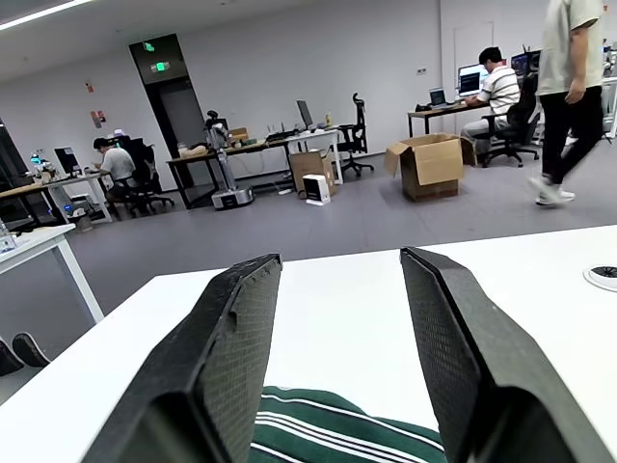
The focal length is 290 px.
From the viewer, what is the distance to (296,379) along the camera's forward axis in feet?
0.985

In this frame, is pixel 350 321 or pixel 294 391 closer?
pixel 294 391

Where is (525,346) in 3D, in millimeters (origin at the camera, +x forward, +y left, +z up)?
(56, -40, -19)

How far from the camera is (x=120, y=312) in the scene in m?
0.510

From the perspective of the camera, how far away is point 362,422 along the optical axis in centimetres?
24.1

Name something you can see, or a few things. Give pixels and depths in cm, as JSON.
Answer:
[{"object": "striped shirt", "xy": [337, 428], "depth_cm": 23.7}]

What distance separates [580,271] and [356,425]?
358 millimetres

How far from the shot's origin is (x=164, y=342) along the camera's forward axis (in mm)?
59

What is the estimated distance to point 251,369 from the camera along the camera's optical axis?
7.1 centimetres

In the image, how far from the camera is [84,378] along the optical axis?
37.1 centimetres

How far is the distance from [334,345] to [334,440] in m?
0.117

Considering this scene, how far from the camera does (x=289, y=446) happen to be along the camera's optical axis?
0.752 ft

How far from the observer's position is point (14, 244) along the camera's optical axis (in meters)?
1.016

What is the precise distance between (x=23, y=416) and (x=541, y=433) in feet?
1.627

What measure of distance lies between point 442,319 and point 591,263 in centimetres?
46.3

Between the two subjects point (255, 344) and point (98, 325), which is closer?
point (255, 344)

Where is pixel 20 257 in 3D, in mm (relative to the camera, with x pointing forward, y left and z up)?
(1016, 1049, -33)

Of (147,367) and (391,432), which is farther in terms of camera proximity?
(391,432)
